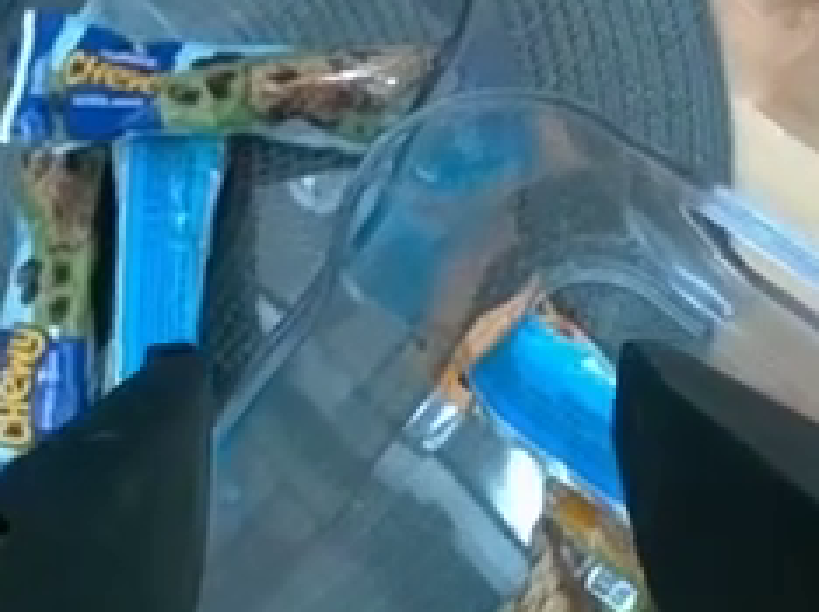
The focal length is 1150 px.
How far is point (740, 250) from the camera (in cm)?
27.5
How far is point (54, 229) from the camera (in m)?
0.320
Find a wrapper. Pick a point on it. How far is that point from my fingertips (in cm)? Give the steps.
Where the fingertips would meet: at (440, 402), depth ≈ 10.9 cm
Wrapper: at (106, 89), depth ≈ 30.4 cm
Forward = object depth − fingertip depth = 30.4 − 10.9 = 19.5 cm
Right of the fingertips ≈ -6.9 cm
Down from the fingertips ≈ -5.0 cm
Distance = √(forward² + right² + down²) = √(19.5² + (-6.9)² + (-5.0)²) = 21.3 cm
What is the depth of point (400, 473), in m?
0.290
